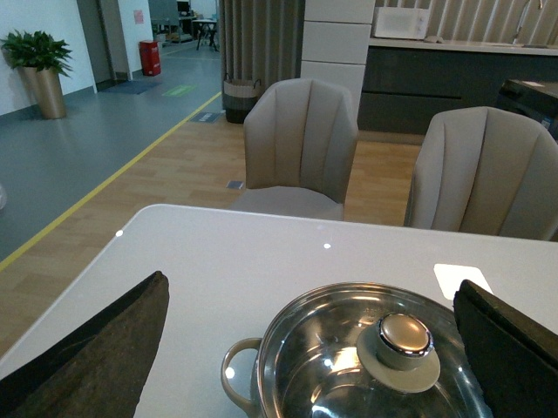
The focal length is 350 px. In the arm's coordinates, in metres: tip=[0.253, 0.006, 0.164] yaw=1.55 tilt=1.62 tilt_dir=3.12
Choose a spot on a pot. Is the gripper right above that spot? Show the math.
Pot: pixel (292, 370)
Going straight down, the gripper lands: below the image
Error right in the image ≈ 0.014 m
Error up in the image ≈ 0.164 m
Image right, in the arm's axes = (cos(yaw), sin(yaw)) = (cos(1.55), sin(1.55)) = (0.021, 1.000)
Image up, in the arm's axes = (-sin(yaw), cos(yaw)) = (-1.000, 0.021)
Move = error right × image right + error up × image up = 0.014 × (0.021, 1.000) + 0.164 × (-1.000, 0.021) = (-0.164, 0.017) m
Target = tip + move = (0.253, 0.006) + (-0.164, 0.017) = (0.089, 0.023) m
Length of the move = √((-0.164)² + 0.017²) = 0.165 m
Lined up (within 0.02 m)? 0.165 ≥ 0.02, so no
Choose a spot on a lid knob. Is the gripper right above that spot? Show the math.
Lid knob: pixel (404, 335)
Going straight down, the gripper lands: below the image
Error right in the image ≈ 0.099 m
Error up in the image ≈ 0.125 m
Image right, in the arm's axes = (cos(yaw), sin(yaw)) = (cos(1.55), sin(1.55)) = (0.021, 1.000)
Image up, in the arm's axes = (-sin(yaw), cos(yaw)) = (-1.000, 0.021)
Move = error right × image right + error up × image up = 0.099 × (0.021, 1.000) + 0.125 × (-1.000, 0.021) = (-0.123, 0.102) m
Target = tip + move = (0.253, 0.006) + (-0.123, 0.102) = (0.130, 0.108) m
Length of the move = √((-0.123)² + 0.102²) = 0.160 m
Lined up (within 0.02 m)? 0.160 ≥ 0.02, so no
